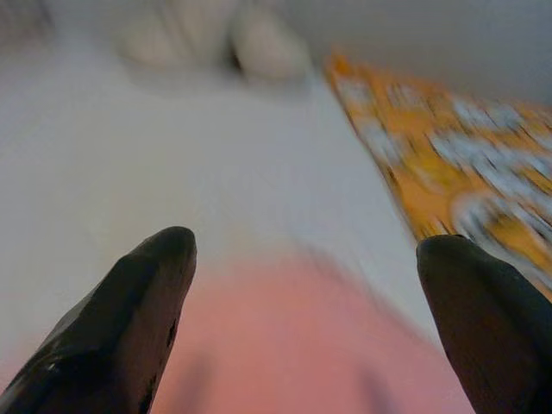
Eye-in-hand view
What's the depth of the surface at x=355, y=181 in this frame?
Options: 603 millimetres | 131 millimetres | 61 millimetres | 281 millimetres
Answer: 603 millimetres
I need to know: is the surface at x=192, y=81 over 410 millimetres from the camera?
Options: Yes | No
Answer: Yes
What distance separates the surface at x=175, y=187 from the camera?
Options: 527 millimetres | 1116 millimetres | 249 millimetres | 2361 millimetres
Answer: 527 millimetres
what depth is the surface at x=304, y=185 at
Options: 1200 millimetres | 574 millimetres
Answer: 574 millimetres
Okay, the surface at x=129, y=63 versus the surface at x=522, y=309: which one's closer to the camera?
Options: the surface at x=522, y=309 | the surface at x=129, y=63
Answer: the surface at x=522, y=309
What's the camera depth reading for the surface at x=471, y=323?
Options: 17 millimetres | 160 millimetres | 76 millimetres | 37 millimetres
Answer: 76 millimetres
